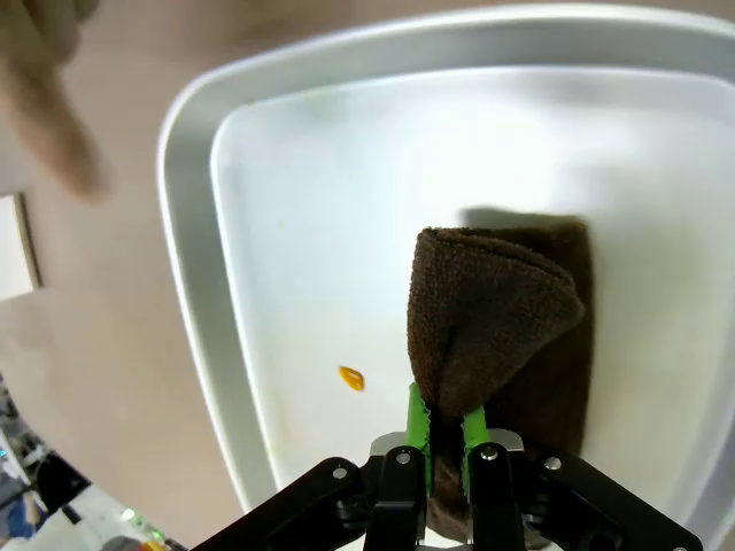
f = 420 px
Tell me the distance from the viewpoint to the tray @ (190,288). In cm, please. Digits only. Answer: 20.9
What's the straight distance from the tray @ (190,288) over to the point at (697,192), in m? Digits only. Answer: 0.238
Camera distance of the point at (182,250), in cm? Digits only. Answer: 20.3
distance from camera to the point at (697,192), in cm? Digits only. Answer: 11.8
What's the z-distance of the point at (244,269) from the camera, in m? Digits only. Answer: 0.216
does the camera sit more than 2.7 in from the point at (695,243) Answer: Yes.
